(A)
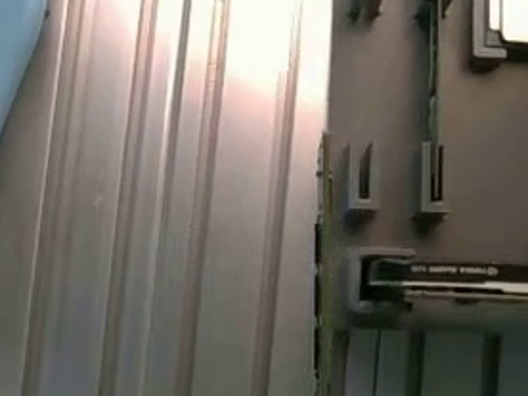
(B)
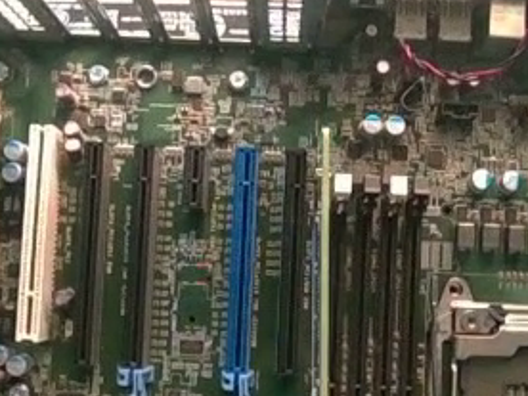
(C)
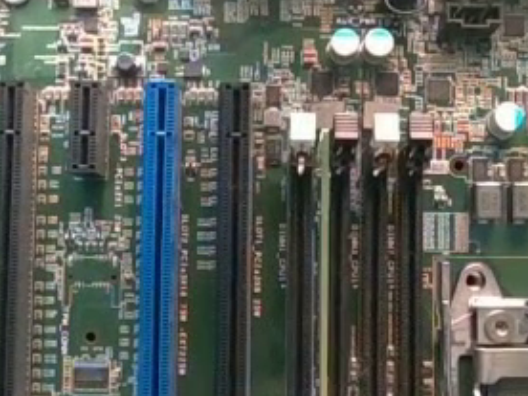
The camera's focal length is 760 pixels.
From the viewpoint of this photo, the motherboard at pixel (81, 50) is 0.220 meters away.
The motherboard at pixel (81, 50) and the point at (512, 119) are 0.123 meters apart.
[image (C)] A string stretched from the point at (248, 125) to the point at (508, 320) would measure 0.089 meters.
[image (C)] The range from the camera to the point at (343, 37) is 0.210 meters.
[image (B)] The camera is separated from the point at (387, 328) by 0.303 meters.
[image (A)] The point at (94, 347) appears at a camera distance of 0.389 meters.
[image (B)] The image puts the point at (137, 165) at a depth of 0.307 meters.
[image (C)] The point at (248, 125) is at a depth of 0.207 meters.
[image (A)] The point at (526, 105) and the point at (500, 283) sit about 0.126 meters from each other.
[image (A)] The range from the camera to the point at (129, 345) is 0.389 meters.
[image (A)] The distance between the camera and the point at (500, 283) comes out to 0.315 meters.
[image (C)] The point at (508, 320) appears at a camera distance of 0.204 meters.
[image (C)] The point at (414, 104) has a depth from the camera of 0.216 meters.
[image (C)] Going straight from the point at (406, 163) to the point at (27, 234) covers 0.106 meters.
